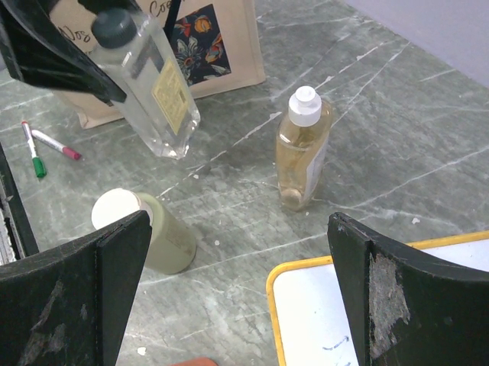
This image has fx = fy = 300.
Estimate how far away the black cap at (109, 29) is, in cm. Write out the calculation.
Actual span ~ 3.4 cm
Edge pixels: (94, 37), (131, 19)
Span in pixels = sqrt((131 - 94)**2 + (37 - 19)**2) = 41 px
Depth = focal length * actual span / span in pixels = 300 * 3.4 / 41 = 24.9 cm
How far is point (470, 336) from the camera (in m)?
0.060
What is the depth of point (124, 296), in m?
0.117
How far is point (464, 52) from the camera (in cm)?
47.2
